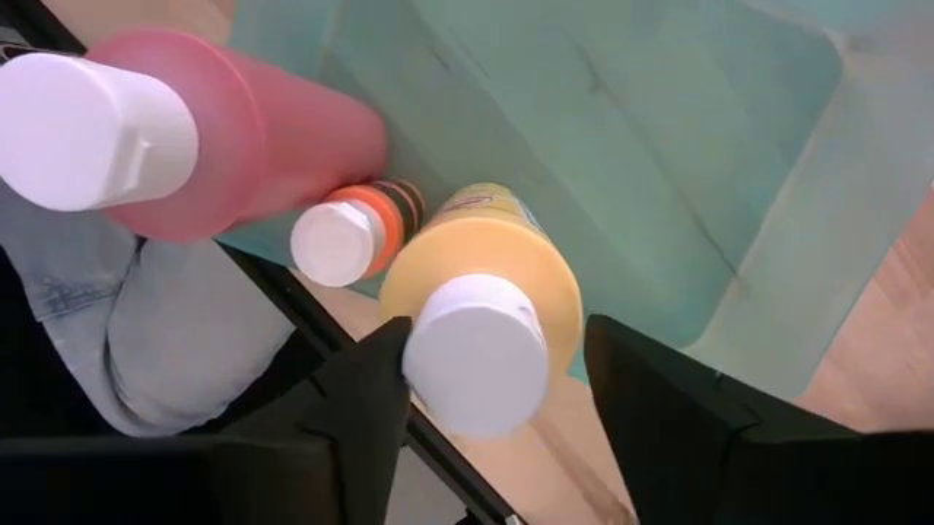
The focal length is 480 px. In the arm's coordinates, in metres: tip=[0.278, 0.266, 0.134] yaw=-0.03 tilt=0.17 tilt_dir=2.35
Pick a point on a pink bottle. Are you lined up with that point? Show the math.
Pink bottle: pixel (248, 139)
Going straight down, the gripper lands at: (509, 341)
Offset right in the image ≈ -0.061 m
Offset up in the image ≈ 0.045 m
Image right, in the arm's axes = (cos(yaw), sin(yaw)) = (cos(-0.03), sin(-0.03)) = (1.000, -0.030)
Image up, in the arm's axes = (-sin(yaw), cos(yaw)) = (0.030, 1.000)
Move = offset right × image right + offset up × image up = -0.061 × (1.000, -0.030) + 0.045 × (0.030, 1.000) = (-0.060, 0.047) m
Goal = tip + move = (0.278, 0.266) + (-0.060, 0.047) = (0.218, 0.313) m
Length of the move = √((-0.060)² + 0.047²) = 0.076 m
Lined up (within 0.02 m)? 0.076 ≥ 0.02, so no
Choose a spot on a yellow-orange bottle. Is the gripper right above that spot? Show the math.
Yellow-orange bottle: pixel (489, 263)
Going straight down, the gripper lands at: (509, 341)
Offset right in the image ≈ -0.006 m
Offset up in the image ≈ 0.019 m
Image right, in the arm's axes = (cos(yaw), sin(yaw)) = (cos(-0.03), sin(-0.03)) = (1.000, -0.030)
Image up, in the arm's axes = (-sin(yaw), cos(yaw)) = (0.030, 1.000)
Move = offset right × image right + offset up × image up = -0.006 × (1.000, -0.030) + 0.019 × (0.030, 1.000) = (-0.005, 0.019) m
Goal = tip + move = (0.278, 0.266) + (-0.005, 0.019) = (0.273, 0.285) m
Length of the move = √((-0.005)² + 0.019²) = 0.01965 m
Lined up (within 0.02 m)? 0.01965 < 0.02, so yes
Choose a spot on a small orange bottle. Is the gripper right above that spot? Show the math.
Small orange bottle: pixel (358, 226)
Going straight down, the gripper lands at: (509, 341)
Offset right in the image ≈ -0.049 m
Offset up in the image ≈ 0.020 m
Image right, in the arm's axes = (cos(yaw), sin(yaw)) = (cos(-0.03), sin(-0.03)) = (1.000, -0.030)
Image up, in the arm's axes = (-sin(yaw), cos(yaw)) = (0.030, 1.000)
Move = offset right × image right + offset up × image up = -0.049 × (1.000, -0.030) + 0.020 × (0.030, 1.000) = (-0.048, 0.021) m
Goal = tip + move = (0.278, 0.266) + (-0.048, 0.021) = (0.230, 0.287) m
Length of the move = √((-0.048)² + 0.021²) = 0.052 m
Lined up (within 0.02 m)? 0.052 ≥ 0.02, so no
